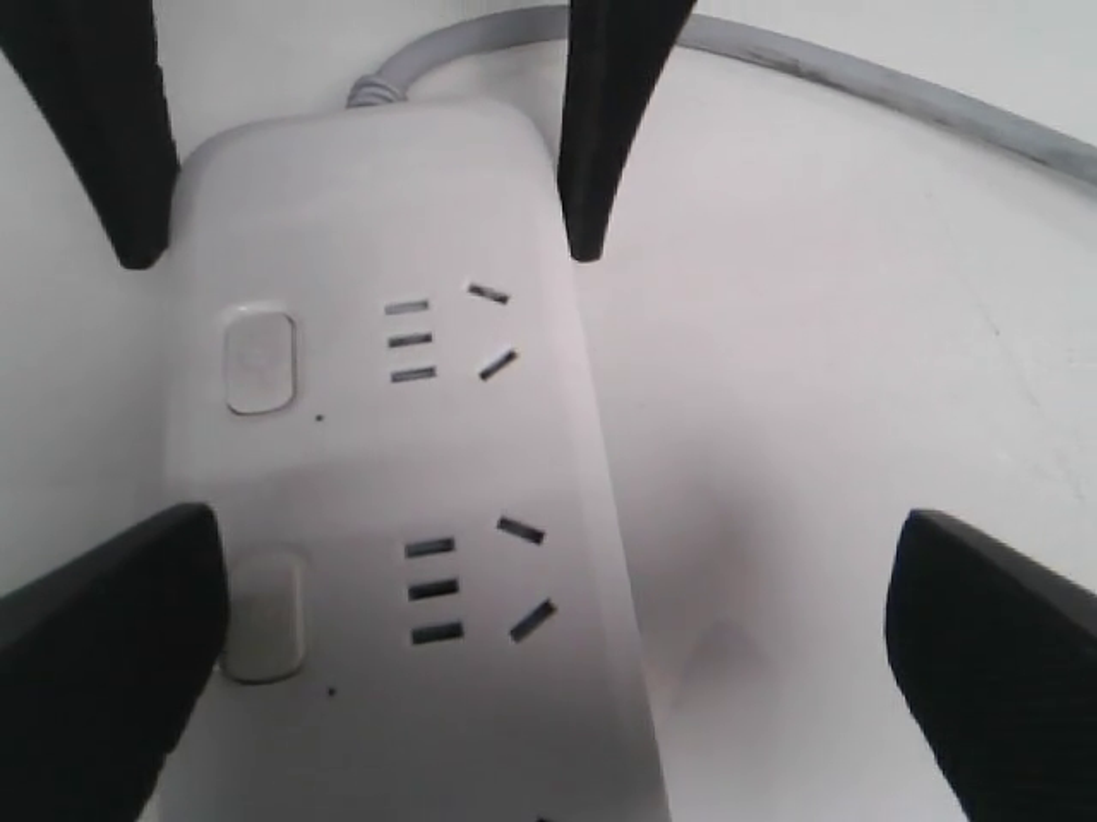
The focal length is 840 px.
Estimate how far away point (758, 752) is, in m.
0.14
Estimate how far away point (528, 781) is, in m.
0.11
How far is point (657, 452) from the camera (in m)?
0.16
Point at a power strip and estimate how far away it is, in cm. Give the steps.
Pixel: (383, 415)
Opposite edges: (167, 462), (604, 462)
Size in pixels = 604 - 167 = 437 px
Physical size ~ 6.6 cm
Distance = focal length * physical size / size in pixels = 840 * 6.6 / 437 = 12.7 cm
